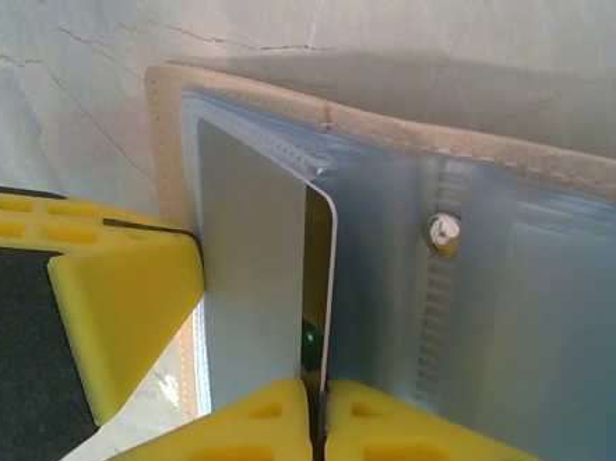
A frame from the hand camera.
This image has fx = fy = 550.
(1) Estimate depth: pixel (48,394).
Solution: 9.9 cm
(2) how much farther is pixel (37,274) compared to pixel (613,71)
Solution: 2.3 cm
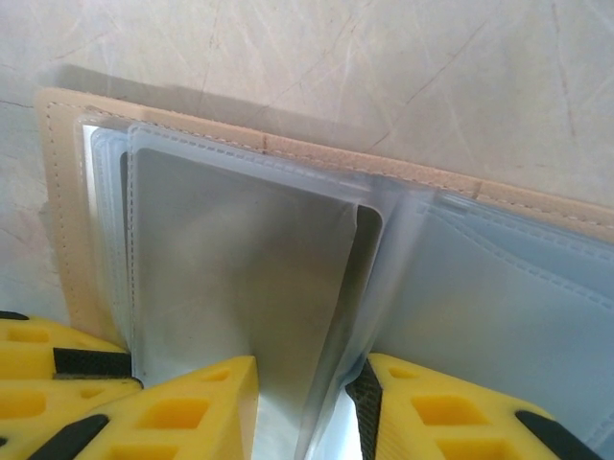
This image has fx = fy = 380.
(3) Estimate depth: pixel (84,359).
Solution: 10.5 cm
